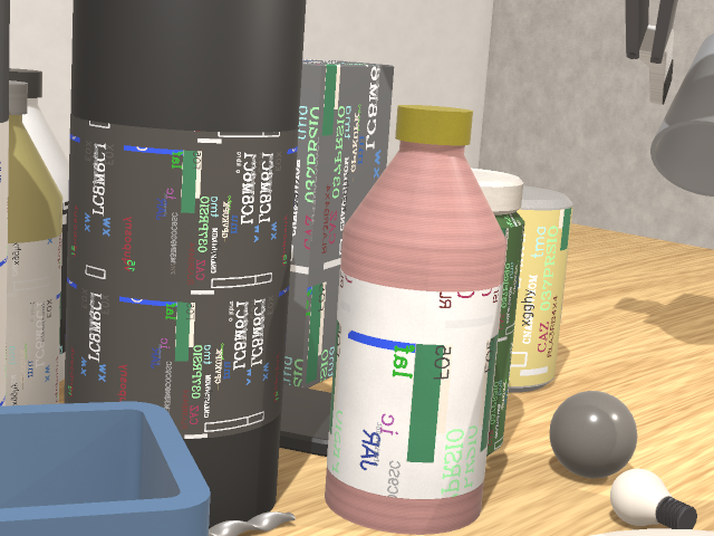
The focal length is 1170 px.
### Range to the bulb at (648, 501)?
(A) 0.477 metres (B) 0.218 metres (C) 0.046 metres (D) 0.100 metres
A

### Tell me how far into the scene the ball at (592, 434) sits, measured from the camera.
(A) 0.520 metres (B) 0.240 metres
A

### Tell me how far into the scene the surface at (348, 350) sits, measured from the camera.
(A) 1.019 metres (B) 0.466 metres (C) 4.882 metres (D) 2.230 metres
B

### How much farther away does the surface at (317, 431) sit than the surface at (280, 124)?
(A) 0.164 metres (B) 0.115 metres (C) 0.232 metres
B

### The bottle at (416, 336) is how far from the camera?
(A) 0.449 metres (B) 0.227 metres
A

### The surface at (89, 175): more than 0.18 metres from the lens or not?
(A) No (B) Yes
B

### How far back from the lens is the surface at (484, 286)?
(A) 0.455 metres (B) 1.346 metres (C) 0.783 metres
A

